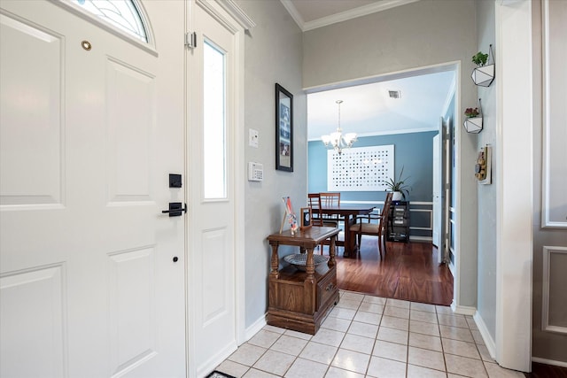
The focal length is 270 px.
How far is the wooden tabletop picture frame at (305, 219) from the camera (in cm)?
258.2
